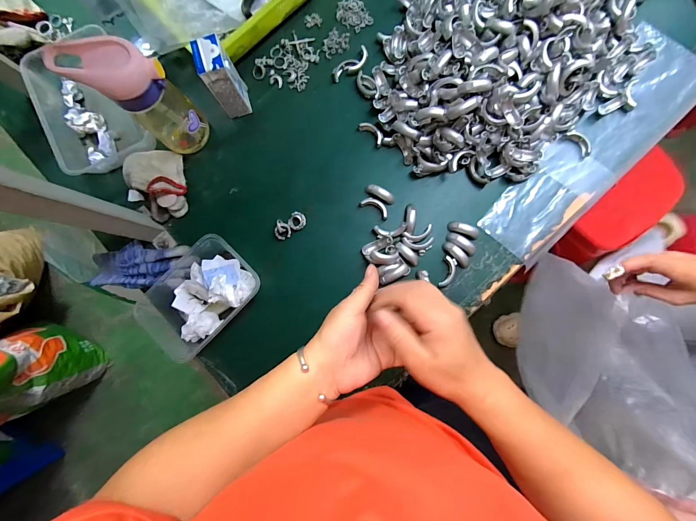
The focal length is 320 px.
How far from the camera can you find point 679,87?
20.08 inches

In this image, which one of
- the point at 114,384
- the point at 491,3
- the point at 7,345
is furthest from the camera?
the point at 114,384

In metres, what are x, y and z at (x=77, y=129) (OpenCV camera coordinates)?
(-0.440, -0.214, 0.518)

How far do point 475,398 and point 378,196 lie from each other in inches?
12.97

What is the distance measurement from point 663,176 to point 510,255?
0.534m

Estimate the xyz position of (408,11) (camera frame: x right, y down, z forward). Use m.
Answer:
(0.100, -0.415, 0.531)

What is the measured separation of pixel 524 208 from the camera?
0.504m

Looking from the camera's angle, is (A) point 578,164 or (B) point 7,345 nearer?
(A) point 578,164

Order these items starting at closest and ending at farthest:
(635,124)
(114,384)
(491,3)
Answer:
1. (491,3)
2. (635,124)
3. (114,384)

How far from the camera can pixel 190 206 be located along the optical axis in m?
0.527

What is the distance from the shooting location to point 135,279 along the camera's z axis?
1.666 feet

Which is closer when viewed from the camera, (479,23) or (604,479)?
(604,479)

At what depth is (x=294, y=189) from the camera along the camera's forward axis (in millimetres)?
532

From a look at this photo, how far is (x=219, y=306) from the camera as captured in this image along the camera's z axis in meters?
0.504

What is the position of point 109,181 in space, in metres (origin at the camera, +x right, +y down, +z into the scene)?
(-0.406, -0.134, 0.542)

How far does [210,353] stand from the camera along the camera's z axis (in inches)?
20.05

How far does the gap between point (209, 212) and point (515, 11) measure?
0.551 meters

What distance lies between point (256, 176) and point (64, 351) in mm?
1173

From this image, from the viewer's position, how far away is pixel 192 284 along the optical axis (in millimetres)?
477

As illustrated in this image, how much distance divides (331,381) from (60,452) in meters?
1.635

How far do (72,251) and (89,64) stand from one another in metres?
0.524

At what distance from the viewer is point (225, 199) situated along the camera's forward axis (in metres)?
0.530

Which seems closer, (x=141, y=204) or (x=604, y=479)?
(x=604, y=479)
